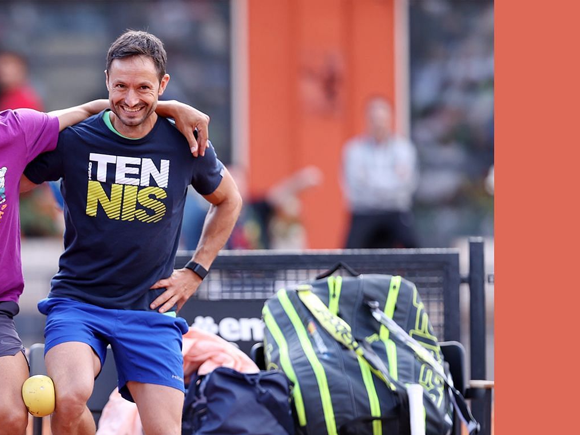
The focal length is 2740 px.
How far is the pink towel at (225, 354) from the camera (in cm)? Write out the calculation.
Opposite edges: (183, 368), (259, 369)
True size ≈ 34.7 cm
Size in the image = √((259 - 183)² + (369 - 368)²) = 76 px
Depth = focal length · true size / size in the image = 2740 · 34.7 / 76 = 1251.0 cm
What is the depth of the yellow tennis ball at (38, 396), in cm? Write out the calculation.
Opposite edges: (38, 374), (38, 417)
True size ≈ 16.5 cm
Size in the image = 417 - 374 = 43 px
Depth = focal length · true size / size in the image = 2740 · 16.5 / 43 = 1051.4 cm
